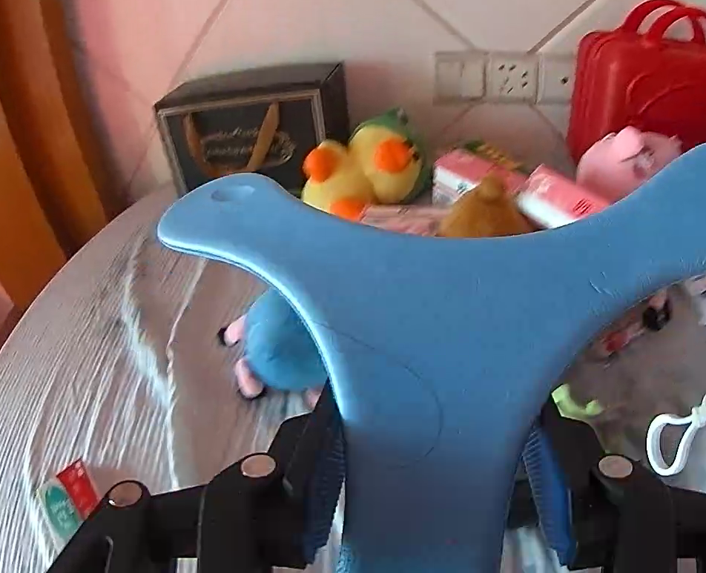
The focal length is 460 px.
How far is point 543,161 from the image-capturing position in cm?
66.0

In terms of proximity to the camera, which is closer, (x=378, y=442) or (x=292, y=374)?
(x=378, y=442)

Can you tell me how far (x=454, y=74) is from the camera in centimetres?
62.1

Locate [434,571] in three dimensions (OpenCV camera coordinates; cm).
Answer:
(1.4, 5.7, 7.8)

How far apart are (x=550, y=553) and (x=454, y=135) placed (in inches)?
23.96

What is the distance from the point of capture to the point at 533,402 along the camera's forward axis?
0.297 feet

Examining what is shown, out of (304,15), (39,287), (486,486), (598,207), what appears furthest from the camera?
(39,287)

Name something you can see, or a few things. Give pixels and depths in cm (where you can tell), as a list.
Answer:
- cloth-covered table (85, 356): 48.5 cm
- yellow plush duck (354, 174): 56.9 cm
- small red-and-green box (67, 497)
- dark gift bag (252, 126): 58.7 cm
- red case (656, 89): 44.0 cm

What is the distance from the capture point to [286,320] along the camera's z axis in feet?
1.20

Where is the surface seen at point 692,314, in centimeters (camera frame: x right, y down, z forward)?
(36.1, 3.6, 39.1)

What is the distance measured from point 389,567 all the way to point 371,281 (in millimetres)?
66

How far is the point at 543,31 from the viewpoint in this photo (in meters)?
0.56

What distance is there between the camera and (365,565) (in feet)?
0.27

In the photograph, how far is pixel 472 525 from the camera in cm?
8.2

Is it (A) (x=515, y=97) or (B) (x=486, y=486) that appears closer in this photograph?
(B) (x=486, y=486)

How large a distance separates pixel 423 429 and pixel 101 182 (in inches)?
32.62

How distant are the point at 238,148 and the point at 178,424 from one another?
39.3 cm

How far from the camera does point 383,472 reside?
3.59 inches
